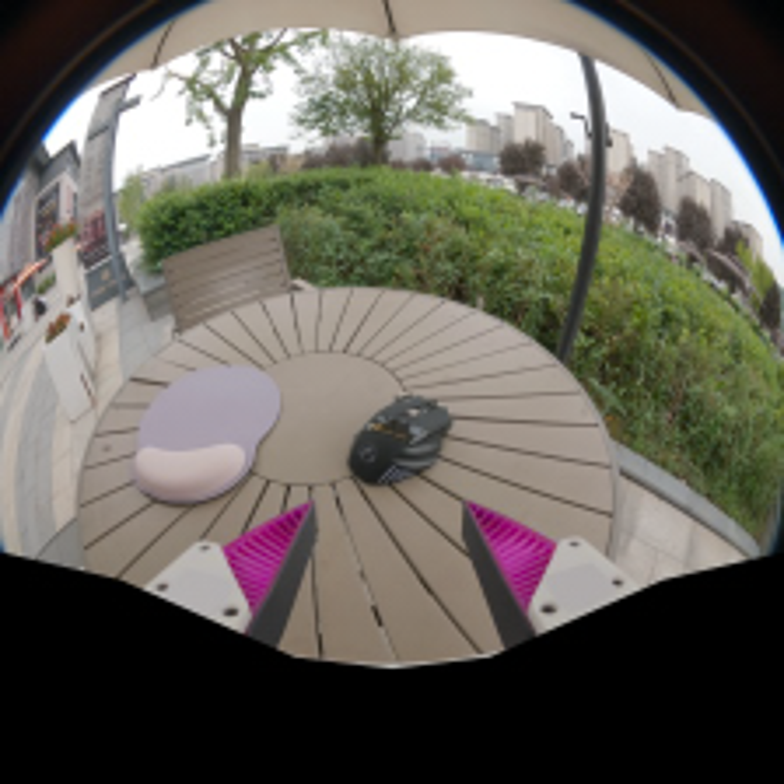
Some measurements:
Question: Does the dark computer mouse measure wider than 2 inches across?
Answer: Yes.

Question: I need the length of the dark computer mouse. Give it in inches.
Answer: 4.7 inches.

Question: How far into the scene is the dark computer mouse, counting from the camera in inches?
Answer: 12.1 inches.

